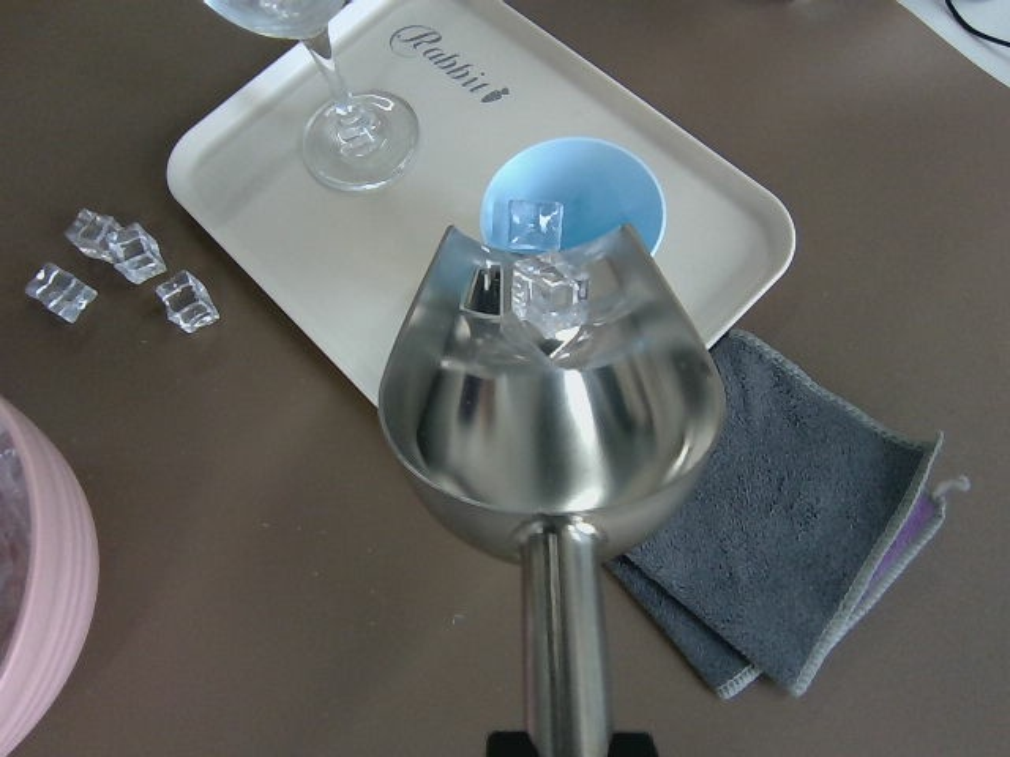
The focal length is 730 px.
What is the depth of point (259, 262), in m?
0.404
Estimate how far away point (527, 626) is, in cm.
13.5
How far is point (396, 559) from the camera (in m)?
0.345
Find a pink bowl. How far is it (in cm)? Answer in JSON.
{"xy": [60, 584], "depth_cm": 27.6}
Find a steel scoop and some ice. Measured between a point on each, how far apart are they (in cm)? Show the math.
Steel scoop: at (553, 434), depth ≈ 16.5 cm
Ice: at (54, 287), depth ≈ 40.6 cm
Offset across the image ≈ 27.0 cm
Depth offset = 40.6 - 16.5 = 24.1 cm
Total distance = √(offset across the image² + depth offset²) = √(27.0² + 24.1²) = 36.2 cm
